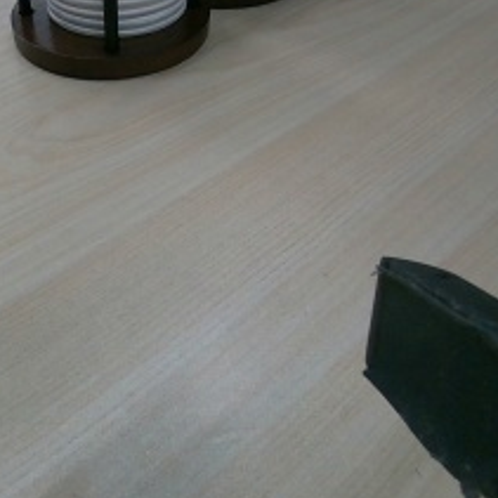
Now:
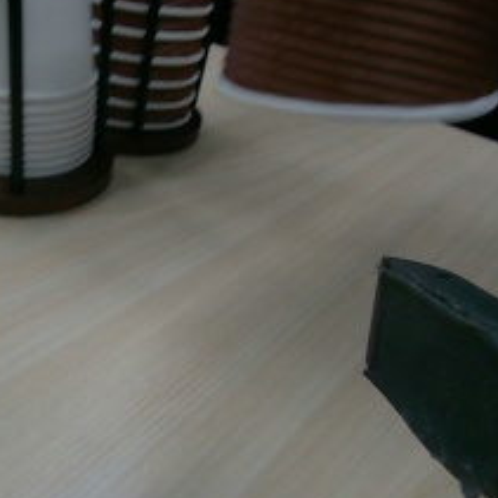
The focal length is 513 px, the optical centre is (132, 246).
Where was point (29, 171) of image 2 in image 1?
[123, 28]
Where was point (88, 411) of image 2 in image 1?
[201, 262]
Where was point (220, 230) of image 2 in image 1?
[331, 81]
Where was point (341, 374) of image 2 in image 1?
[471, 225]
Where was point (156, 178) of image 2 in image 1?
[257, 30]
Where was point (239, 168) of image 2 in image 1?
[351, 14]
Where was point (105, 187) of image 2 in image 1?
[201, 44]
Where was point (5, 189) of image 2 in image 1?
[99, 51]
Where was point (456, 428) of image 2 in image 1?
on the gripper
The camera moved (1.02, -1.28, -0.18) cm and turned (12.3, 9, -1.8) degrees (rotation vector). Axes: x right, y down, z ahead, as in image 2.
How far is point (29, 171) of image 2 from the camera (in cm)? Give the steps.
Match in image 1: (123, 28)
Lens distortion: small
Corrected for the turn = (123, 28) rotated by (-12.3, -9, 1.8) degrees = (49, 146)
Disparity in y = 146 − 171 = -25 px
Pixels from centre = 146 − 246 = -100 px
Depth = (focal length × move down − pixels from centre × move ahead) / disparity = (513 × (-1.28) − (-100) × (-0.18)) / (-25) = (-656.64 − 18) / (-25) = -674.64 / (-25) = 27.0 cm
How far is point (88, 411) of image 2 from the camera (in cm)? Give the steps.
Match in image 1: (201, 262)
Lens distortion: small
Corrected for the turn = (201, 262) rotated by (-12.3, -9, 1.8) degrees = (118, 375)
Disparity in y = 375 − 411 = -36 px
Pixels from centre = 375 − 246 = 129 px
Depth = (focal length × move down − pixels from centre × move ahead) / disparity = (513 × (-1.28) − 129 × (-0.18)) / (-36) = (-656.64 − (-23.22)) / (-36) = -633.42 / (-36) = 17.6 cm
